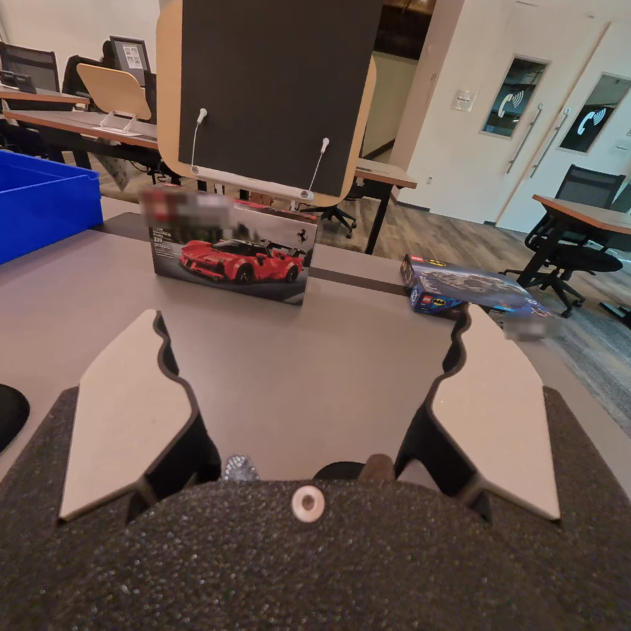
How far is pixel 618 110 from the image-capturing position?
3606 mm

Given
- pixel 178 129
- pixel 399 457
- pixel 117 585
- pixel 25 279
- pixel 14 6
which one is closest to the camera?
pixel 117 585

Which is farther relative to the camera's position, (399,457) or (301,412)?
(301,412)

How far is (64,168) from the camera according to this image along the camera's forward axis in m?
0.540

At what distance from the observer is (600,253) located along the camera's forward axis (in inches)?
86.93

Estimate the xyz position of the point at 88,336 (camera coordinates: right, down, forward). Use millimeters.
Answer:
(-285, 27, 340)

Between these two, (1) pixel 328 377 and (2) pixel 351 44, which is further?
(2) pixel 351 44

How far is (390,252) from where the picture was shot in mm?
2761

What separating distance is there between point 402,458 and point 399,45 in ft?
21.210

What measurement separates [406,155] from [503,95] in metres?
1.307

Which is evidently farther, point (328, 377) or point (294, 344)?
point (294, 344)

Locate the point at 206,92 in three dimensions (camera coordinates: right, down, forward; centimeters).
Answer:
(-17.4, -35.3, 43.3)

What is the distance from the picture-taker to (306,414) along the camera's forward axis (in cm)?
31.0

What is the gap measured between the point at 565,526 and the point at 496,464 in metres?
0.013

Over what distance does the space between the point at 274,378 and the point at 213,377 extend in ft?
0.236

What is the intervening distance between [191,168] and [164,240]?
134mm

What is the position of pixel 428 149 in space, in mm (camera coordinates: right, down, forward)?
(1649, -2421, 4040)

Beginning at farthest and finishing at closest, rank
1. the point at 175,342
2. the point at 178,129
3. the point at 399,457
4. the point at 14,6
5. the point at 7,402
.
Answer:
the point at 14,6
the point at 178,129
the point at 175,342
the point at 7,402
the point at 399,457

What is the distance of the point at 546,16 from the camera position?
3.209 metres

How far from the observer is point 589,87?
350.9cm

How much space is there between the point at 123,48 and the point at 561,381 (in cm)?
349.6

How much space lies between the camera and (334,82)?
42.3cm

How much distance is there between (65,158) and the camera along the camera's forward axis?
9.170 ft
